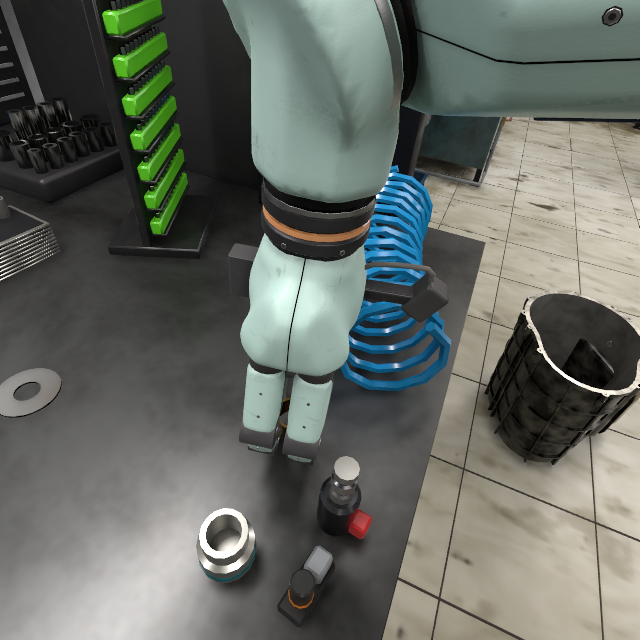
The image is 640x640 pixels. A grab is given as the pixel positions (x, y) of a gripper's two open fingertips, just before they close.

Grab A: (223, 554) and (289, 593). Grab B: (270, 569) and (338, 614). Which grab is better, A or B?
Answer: B

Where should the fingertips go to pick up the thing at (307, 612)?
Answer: [[285, 566], [331, 603]]

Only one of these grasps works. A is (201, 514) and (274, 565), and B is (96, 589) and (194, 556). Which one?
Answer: A

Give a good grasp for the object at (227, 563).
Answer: [[182, 567], [270, 534]]

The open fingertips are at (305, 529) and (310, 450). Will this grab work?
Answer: No

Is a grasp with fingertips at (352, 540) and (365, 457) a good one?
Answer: Yes

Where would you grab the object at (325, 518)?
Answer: [[313, 526], [379, 470]]

